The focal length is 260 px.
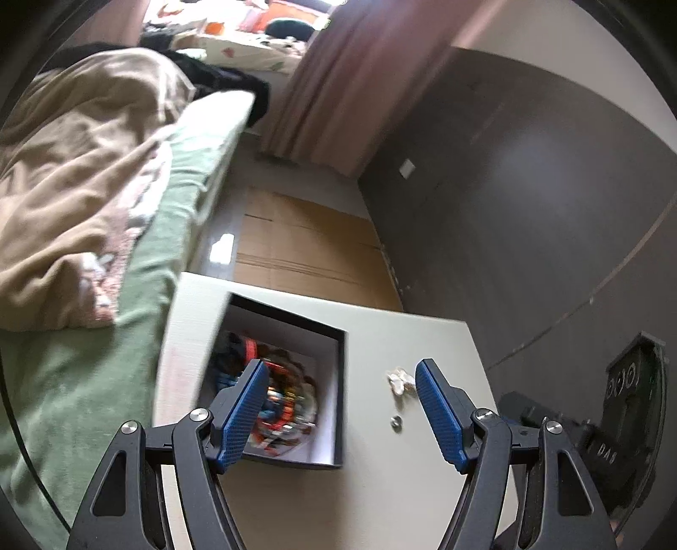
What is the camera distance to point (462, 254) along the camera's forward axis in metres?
0.845

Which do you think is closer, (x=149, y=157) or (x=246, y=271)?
(x=149, y=157)

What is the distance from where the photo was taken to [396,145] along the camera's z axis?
128.7cm

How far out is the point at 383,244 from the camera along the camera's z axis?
128.2 centimetres

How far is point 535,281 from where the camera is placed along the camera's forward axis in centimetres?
58.6

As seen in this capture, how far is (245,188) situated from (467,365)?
1.135 m

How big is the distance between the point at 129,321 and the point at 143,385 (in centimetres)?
6.2

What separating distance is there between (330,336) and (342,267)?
85.4cm

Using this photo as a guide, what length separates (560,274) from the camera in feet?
1.688

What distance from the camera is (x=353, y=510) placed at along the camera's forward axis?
0.567 feet

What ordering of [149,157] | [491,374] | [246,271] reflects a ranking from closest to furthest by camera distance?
[149,157] < [491,374] < [246,271]

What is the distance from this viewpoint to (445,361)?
34.3 cm

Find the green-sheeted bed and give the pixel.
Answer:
(83, 401)

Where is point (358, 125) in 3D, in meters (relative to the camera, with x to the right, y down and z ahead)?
(0.101, -0.952, 1.251)

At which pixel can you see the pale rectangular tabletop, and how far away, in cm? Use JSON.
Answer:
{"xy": [403, 486], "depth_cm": 20.6}

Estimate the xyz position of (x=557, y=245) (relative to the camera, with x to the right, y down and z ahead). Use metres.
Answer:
(0.599, -0.135, 0.528)

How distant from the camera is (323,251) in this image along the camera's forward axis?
106.7 centimetres

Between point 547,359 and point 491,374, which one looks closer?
point 547,359

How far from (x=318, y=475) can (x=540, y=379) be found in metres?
0.649
